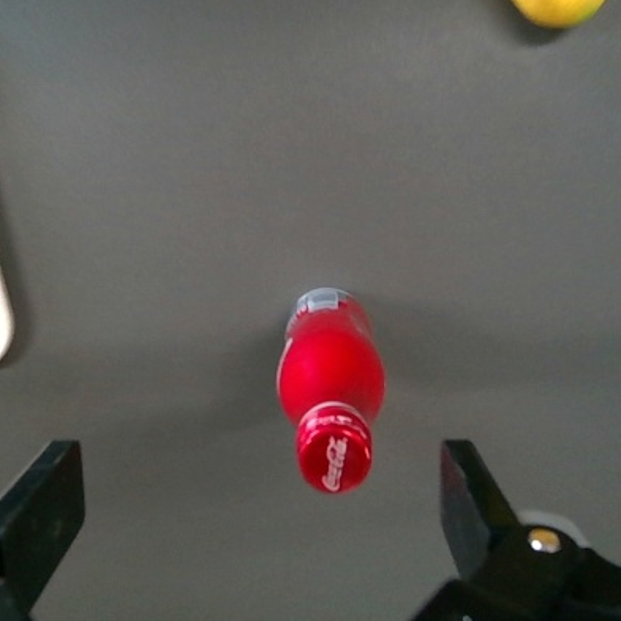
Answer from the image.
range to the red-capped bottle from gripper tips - 3.9 in
